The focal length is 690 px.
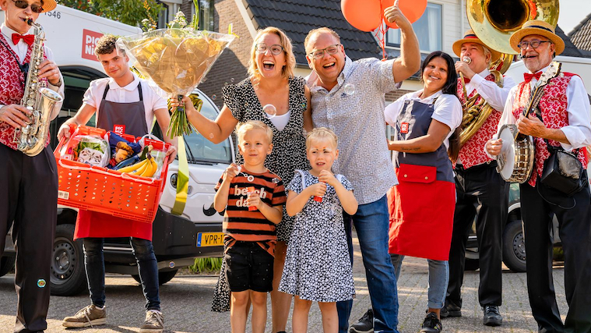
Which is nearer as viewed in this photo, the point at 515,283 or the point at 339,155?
the point at 339,155

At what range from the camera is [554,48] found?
4746 millimetres

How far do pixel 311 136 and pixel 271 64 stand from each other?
0.52m

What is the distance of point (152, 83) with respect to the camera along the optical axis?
165 inches

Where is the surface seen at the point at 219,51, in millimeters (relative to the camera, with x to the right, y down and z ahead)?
(-452, -685, 4102)

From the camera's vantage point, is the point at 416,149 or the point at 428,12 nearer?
the point at 416,149

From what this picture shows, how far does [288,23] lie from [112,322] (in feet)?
38.6

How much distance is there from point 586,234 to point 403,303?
8.55ft

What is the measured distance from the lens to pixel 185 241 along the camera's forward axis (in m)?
6.70

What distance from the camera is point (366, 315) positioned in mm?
5357

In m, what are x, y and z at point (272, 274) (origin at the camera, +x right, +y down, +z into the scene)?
(-0.14, 0.67, 4.23)

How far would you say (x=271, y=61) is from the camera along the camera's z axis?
424 cm

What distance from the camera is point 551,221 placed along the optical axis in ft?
15.5

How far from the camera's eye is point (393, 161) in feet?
18.0

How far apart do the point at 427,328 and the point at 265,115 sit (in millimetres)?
2013

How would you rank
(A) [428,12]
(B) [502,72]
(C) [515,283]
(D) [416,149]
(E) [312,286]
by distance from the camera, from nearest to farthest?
1. (E) [312,286]
2. (D) [416,149]
3. (B) [502,72]
4. (C) [515,283]
5. (A) [428,12]

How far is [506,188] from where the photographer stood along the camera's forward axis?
568 cm

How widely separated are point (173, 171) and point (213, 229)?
0.73 metres

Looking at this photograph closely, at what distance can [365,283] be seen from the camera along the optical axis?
8.53 meters

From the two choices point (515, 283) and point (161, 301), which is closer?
point (161, 301)

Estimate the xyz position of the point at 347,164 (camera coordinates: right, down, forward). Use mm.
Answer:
(335, -10, 4394)

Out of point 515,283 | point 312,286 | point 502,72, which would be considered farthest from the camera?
point 515,283

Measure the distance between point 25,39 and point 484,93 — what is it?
11.3 feet
